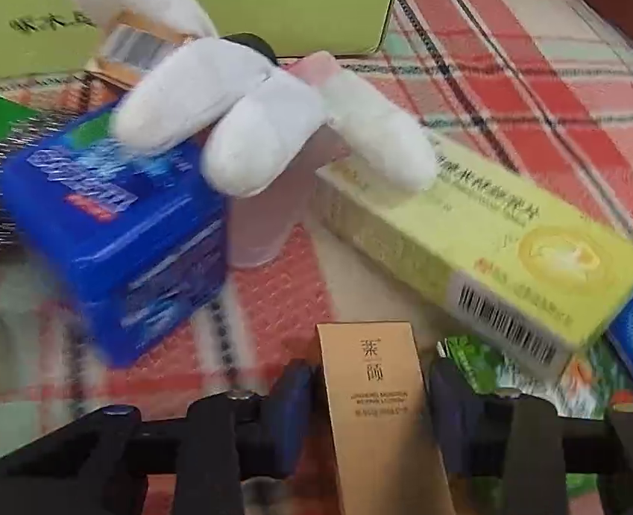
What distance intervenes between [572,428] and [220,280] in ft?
0.414

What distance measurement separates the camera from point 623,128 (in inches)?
12.24

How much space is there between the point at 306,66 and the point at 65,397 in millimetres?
188

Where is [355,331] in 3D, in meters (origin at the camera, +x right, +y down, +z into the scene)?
(0.010, 0.020, 0.150)

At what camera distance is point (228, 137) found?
142 mm

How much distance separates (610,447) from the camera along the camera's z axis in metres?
0.084

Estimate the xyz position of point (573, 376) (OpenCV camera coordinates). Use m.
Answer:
(0.085, 0.041, 0.168)

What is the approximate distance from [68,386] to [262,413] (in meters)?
0.087

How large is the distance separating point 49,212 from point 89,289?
0.077 ft

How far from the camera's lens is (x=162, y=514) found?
139mm

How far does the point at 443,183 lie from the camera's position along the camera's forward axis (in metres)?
0.203

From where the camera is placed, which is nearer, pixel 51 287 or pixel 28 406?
pixel 28 406

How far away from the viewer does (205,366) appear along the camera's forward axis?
17.5 centimetres

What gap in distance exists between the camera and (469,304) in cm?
17.5

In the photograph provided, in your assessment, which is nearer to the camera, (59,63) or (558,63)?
(59,63)

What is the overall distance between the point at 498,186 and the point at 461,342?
0.206ft

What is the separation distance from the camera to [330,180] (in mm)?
209

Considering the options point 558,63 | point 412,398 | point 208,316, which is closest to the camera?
point 412,398

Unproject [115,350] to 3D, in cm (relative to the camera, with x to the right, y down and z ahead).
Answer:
(-6.1, 2.8, 16.0)

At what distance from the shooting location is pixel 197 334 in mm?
182

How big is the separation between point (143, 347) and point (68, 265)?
47mm

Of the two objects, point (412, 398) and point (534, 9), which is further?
point (534, 9)

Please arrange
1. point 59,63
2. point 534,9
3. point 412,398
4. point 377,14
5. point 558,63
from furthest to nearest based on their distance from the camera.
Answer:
point 534,9
point 558,63
point 377,14
point 59,63
point 412,398
